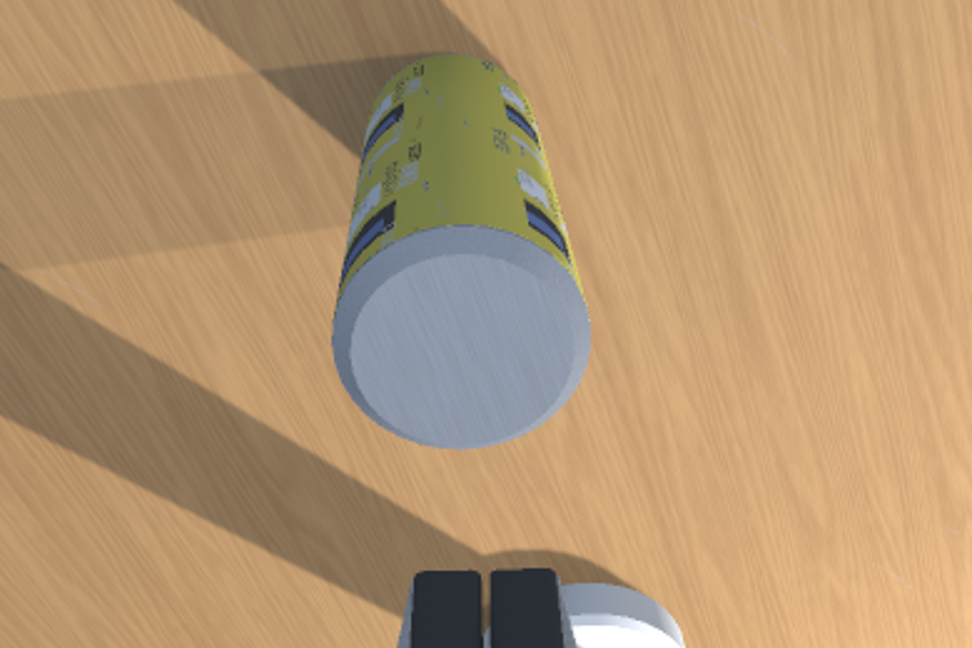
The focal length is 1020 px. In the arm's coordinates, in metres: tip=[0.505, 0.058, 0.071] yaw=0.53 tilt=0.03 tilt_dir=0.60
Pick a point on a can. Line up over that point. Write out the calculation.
Can: at (457, 265)
Going straight down, the gripper lands at: (467, 312)
Error right in the image: about -0.001 m
Error up in the image: about 0.010 m
Image right, in the arm's axes = (cos(yaw), sin(yaw)) = (cos(0.53), sin(0.53)) = (0.863, 0.506)
Image up, in the arm's axes = (-sin(yaw), cos(yaw)) = (-0.506, 0.863)
Move = error right * image right + error up * image up = -0.001 * (0.863, 0.506) + 0.010 * (-0.506, 0.863) = (-0.006, 0.008) m
New position = tip + move = (0.505, 0.058) + (-0.006, 0.008) = (0.499, 0.066) m
Length of the move = sqrt((-0.006)^2 + 0.008^2) = 0.010 m
Lined up to begin with (within 0.02 m)? 0.010 < 0.02, so yes
